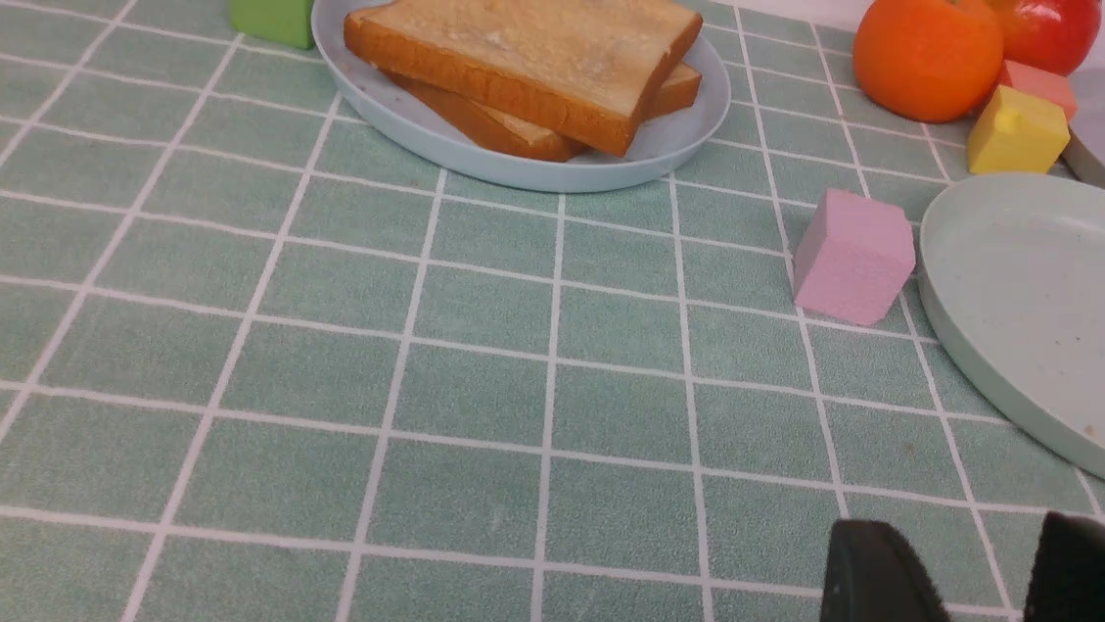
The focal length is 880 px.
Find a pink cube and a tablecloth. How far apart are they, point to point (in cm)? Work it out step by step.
Pink cube: pixel (854, 258), depth: about 32.2 cm
Tablecloth: pixel (386, 392), depth: about 26.6 cm
Offset in the image plane: about 16.2 cm
Depth offset = 32.2 - 26.6 = 5.6 cm
Straight-line distance = sqrt(offset in the image plane^2 + depth offset^2) = sqrt(16.2^2 + 5.6^2) = 17.1 cm
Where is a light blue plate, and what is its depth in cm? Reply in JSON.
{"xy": [668, 148], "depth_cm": 38.8}
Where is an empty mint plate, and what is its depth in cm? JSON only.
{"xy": [1090, 323], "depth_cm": 37.1}
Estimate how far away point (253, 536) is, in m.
0.224
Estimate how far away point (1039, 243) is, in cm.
40.8
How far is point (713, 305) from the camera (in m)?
0.330
